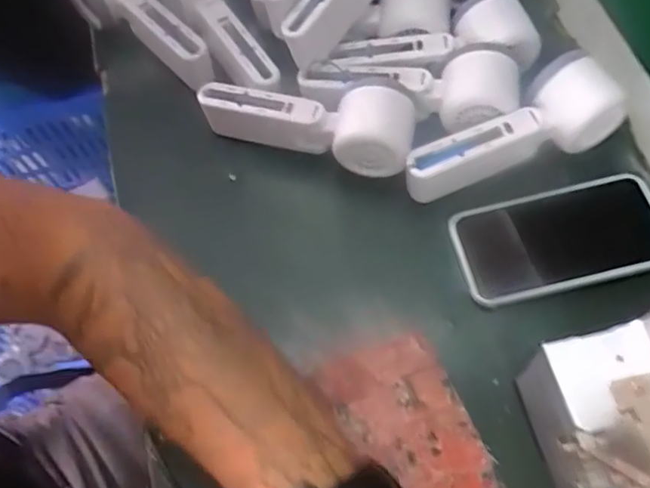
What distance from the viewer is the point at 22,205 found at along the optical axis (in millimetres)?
291

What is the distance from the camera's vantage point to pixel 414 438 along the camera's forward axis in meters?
0.336

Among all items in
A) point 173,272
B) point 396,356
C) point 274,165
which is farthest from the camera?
point 274,165

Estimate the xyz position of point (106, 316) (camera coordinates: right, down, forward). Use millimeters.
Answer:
(-106, 36, 288)

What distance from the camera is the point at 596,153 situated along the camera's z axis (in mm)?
447

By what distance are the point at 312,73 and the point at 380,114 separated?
0.209ft

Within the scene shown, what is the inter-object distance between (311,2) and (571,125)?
0.211m

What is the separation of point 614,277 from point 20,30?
0.775 meters

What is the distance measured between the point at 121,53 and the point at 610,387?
478 mm

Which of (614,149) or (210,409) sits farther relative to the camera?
(614,149)

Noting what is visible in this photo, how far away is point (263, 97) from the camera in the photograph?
46.0 cm

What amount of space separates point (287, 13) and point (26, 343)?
82.1 centimetres

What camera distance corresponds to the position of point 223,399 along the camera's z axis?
10.67 inches

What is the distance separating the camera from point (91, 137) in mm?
1020

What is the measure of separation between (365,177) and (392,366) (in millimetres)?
168

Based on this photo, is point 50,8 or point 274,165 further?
point 50,8

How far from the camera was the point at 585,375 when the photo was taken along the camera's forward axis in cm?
30.7

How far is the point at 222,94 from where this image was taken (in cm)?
46.3

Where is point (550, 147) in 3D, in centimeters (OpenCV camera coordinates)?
(16.9, -7.2, 44.1)

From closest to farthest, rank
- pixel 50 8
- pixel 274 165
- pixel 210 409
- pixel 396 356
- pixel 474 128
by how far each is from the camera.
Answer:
1. pixel 210 409
2. pixel 396 356
3. pixel 474 128
4. pixel 274 165
5. pixel 50 8

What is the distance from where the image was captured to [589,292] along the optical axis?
406mm

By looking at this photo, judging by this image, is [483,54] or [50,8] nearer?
[483,54]

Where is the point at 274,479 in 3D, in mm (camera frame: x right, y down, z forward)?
(-22, 102, 252)
